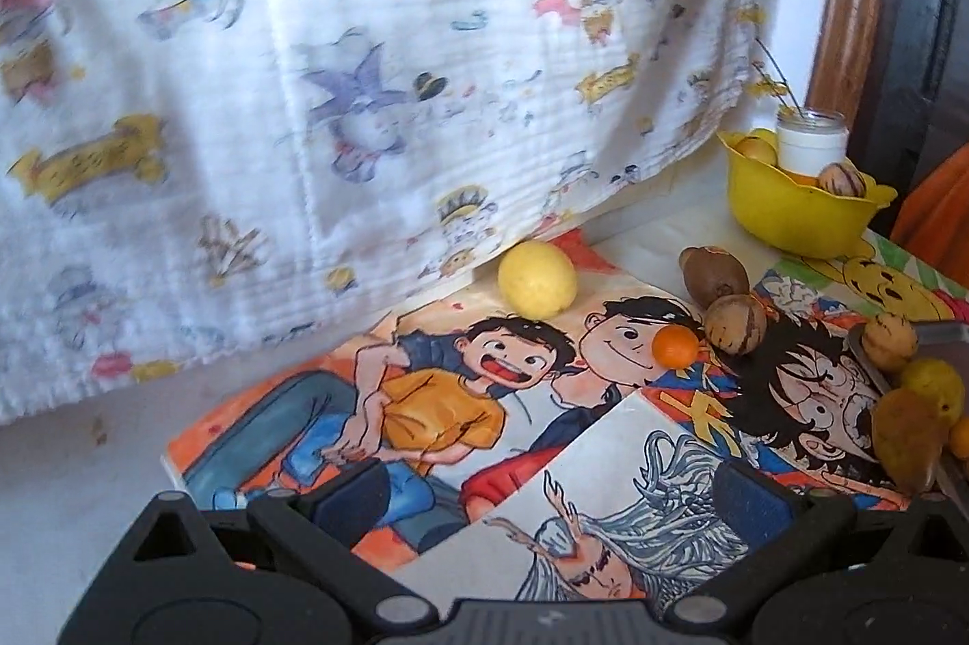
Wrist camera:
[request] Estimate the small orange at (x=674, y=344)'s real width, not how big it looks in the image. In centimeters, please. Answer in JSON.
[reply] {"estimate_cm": 3.3}
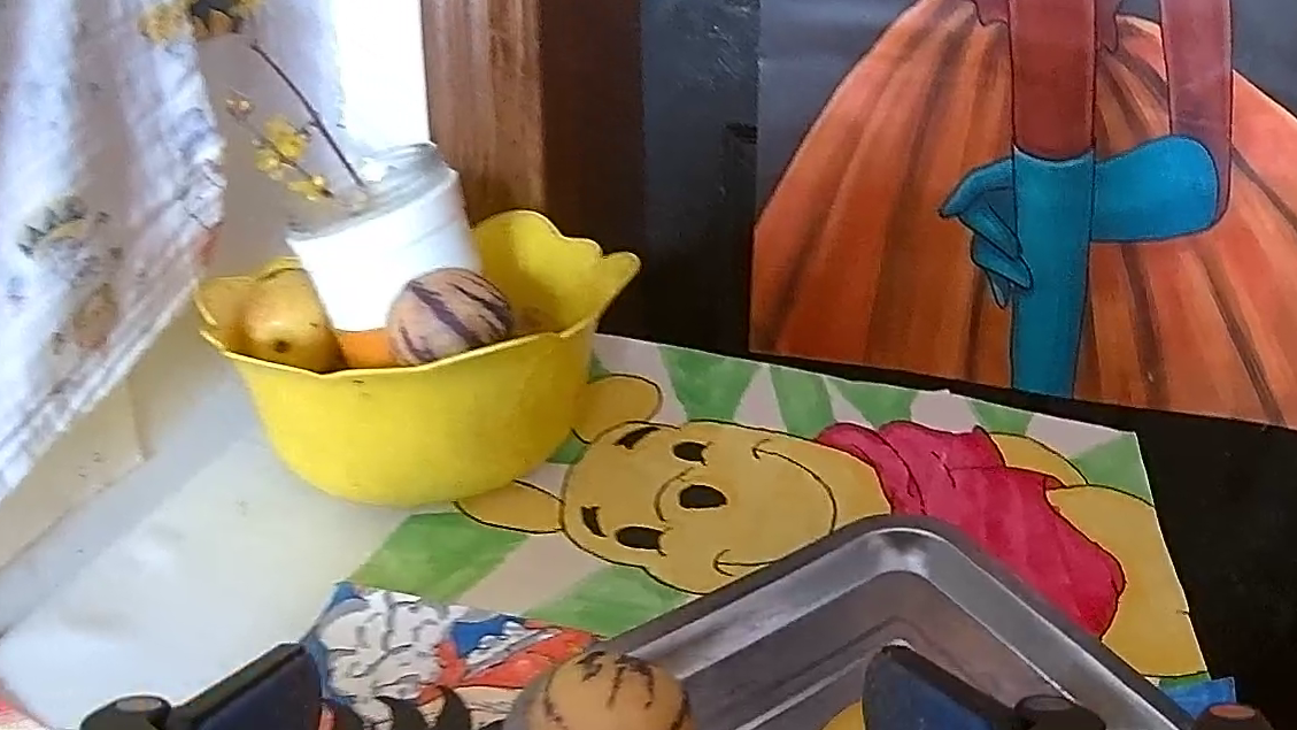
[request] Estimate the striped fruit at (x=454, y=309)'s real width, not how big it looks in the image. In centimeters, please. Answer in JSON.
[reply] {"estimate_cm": 4.9}
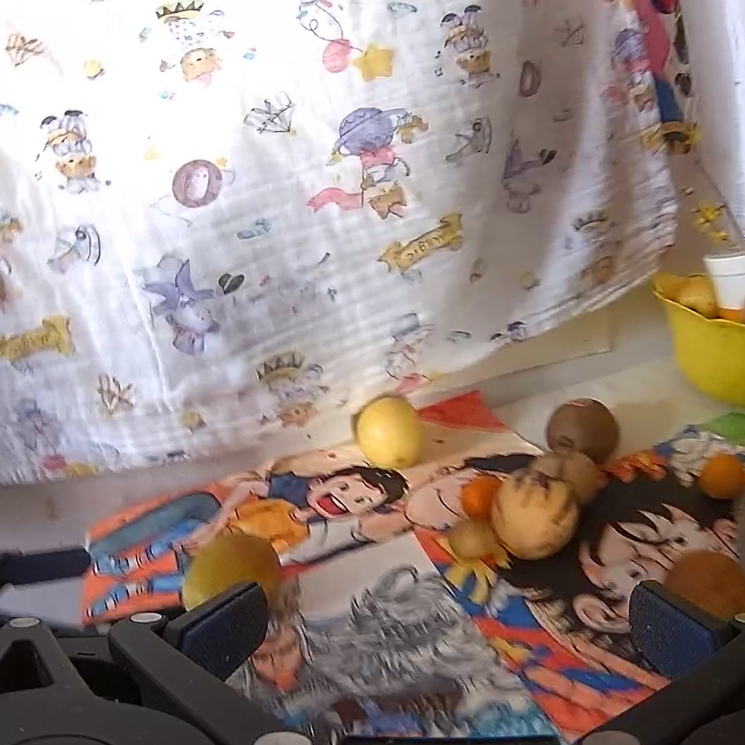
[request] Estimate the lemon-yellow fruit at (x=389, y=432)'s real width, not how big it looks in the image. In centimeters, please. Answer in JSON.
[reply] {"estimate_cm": 5.4}
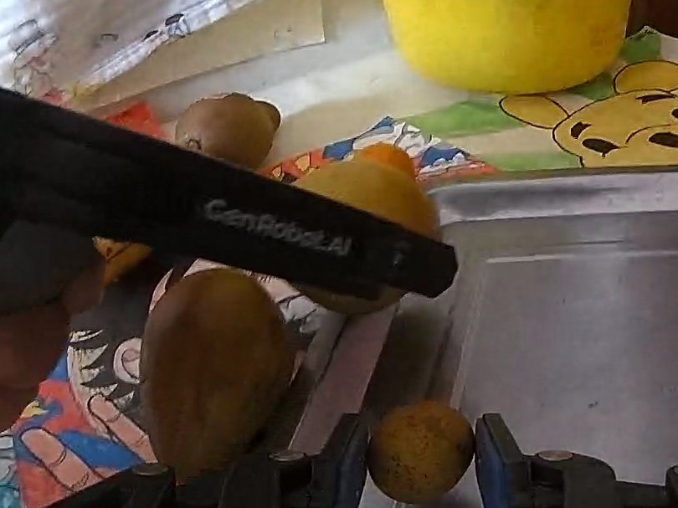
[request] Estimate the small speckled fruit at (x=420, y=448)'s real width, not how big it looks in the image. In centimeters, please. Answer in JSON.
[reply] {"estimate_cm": 2.2}
